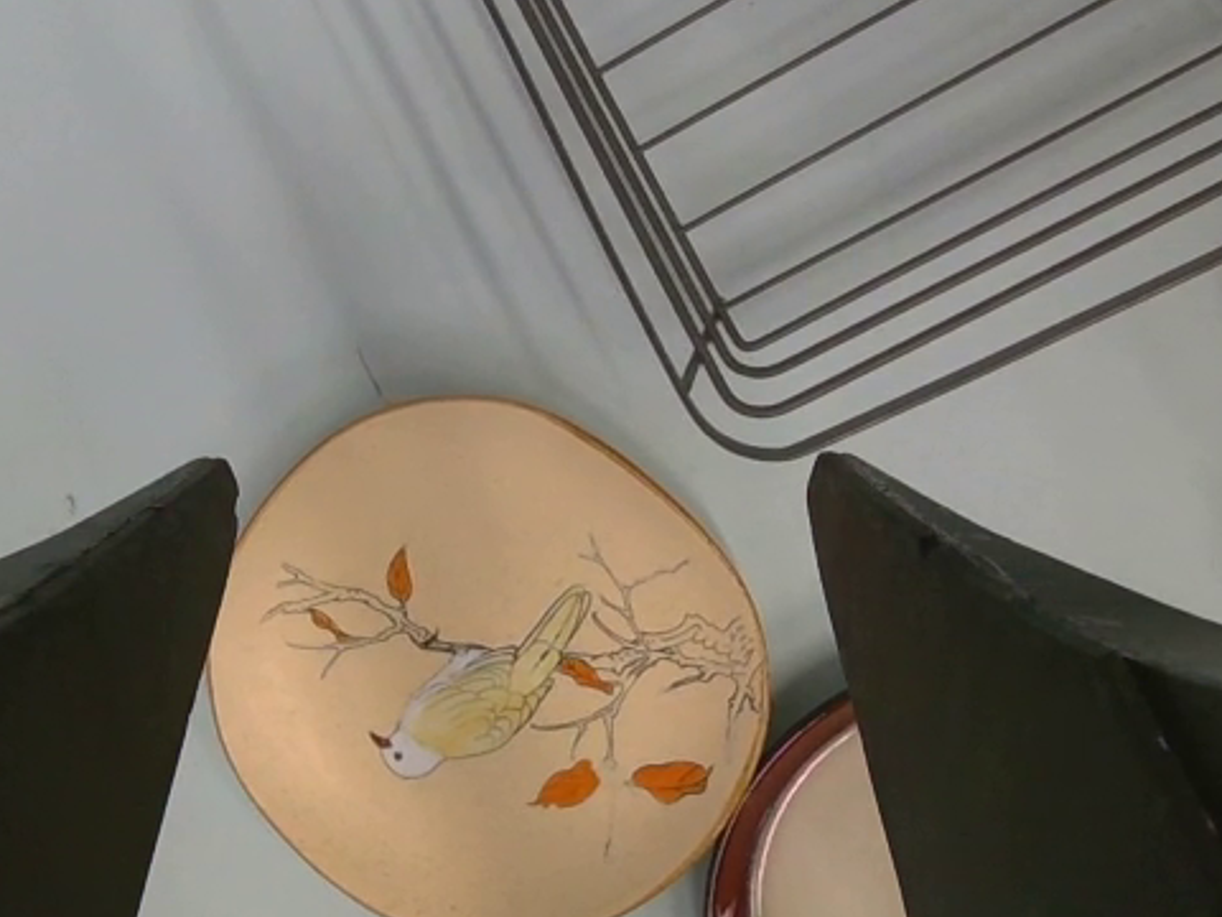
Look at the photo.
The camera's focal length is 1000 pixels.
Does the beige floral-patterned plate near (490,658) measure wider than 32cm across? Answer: No.
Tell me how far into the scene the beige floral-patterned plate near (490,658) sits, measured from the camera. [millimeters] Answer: ~373mm.
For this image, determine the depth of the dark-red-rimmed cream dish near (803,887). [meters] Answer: ~0.361m.
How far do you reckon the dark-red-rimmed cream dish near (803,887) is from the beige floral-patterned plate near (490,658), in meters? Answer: ~0.141m.
